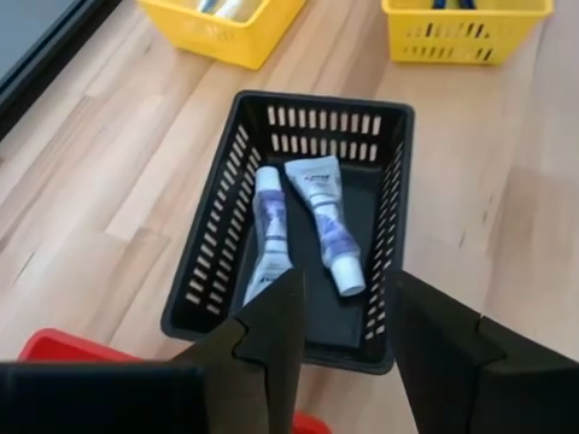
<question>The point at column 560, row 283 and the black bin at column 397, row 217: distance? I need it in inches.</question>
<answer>4.5</answer>
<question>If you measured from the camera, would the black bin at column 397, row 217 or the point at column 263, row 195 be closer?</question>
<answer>black bin at column 397, row 217</answer>
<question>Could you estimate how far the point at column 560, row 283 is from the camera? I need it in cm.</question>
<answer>22.6</answer>
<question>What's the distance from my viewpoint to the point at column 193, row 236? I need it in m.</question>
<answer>0.209</answer>
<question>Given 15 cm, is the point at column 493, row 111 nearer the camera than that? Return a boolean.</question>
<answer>False</answer>
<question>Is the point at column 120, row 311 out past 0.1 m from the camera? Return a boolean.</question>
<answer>True</answer>
